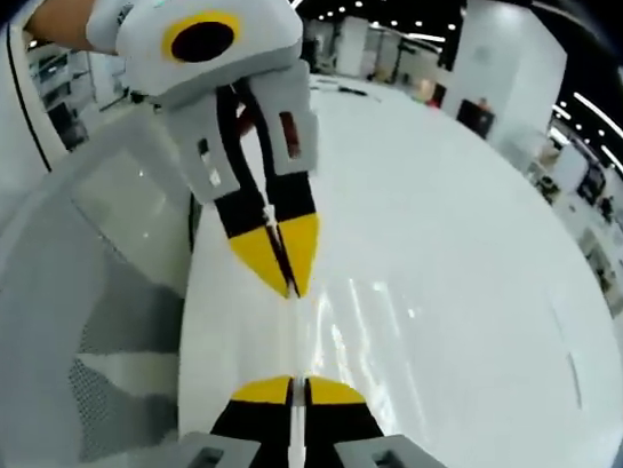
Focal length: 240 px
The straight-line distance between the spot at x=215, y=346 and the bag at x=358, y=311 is 13.9 cm.
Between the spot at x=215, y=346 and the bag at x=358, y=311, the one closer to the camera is the spot at x=215, y=346.
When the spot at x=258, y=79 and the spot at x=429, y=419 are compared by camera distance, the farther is the spot at x=429, y=419.
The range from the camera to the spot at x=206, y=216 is 29.3 cm.
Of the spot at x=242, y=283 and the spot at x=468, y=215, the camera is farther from the spot at x=468, y=215.
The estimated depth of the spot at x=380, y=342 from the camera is 20.6 cm.
